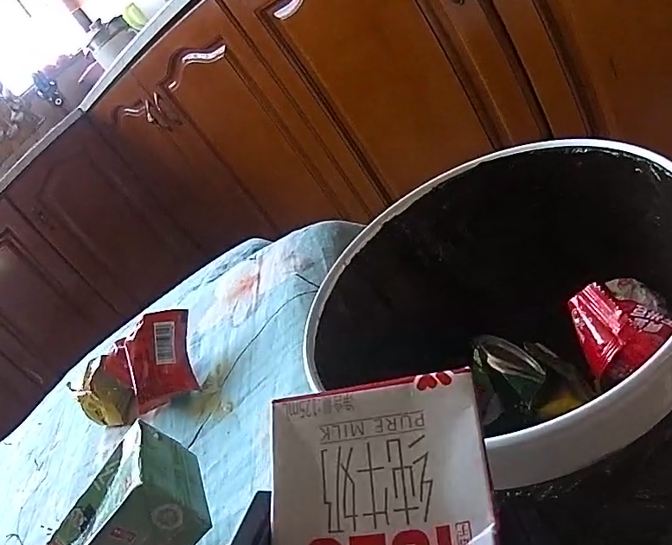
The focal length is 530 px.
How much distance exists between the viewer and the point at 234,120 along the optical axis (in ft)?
3.654

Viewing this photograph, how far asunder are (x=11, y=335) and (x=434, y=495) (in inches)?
65.67

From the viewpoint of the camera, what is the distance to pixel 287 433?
111 mm

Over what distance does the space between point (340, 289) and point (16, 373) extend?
1526mm

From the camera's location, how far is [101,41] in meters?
1.565

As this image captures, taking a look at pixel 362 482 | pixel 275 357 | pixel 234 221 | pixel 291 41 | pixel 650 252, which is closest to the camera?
pixel 362 482

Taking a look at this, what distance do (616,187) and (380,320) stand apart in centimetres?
15.0

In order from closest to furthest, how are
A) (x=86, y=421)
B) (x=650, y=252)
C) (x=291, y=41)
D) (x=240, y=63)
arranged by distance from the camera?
(x=650, y=252), (x=86, y=421), (x=291, y=41), (x=240, y=63)

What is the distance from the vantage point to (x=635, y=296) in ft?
0.870

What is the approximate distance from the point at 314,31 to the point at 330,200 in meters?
0.418

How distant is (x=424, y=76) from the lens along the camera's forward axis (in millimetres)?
752

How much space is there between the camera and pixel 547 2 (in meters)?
0.559

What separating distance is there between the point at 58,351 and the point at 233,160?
83.4cm

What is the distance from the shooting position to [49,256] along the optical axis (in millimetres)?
1482

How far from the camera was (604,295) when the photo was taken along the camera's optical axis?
0.239 meters

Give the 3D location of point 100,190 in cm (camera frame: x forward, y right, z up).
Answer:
(156.9, -74.0, 28.2)

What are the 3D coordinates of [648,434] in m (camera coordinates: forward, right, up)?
(0.154, 0.107, -0.052)

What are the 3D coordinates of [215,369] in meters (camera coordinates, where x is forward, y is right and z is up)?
(0.348, -0.081, -0.063)

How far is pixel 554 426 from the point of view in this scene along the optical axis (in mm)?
148

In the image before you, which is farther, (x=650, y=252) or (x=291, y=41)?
(x=291, y=41)

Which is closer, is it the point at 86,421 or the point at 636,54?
the point at 86,421

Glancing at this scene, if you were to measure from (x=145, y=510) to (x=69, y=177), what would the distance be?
1604 millimetres

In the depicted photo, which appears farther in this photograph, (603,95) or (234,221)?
(234,221)
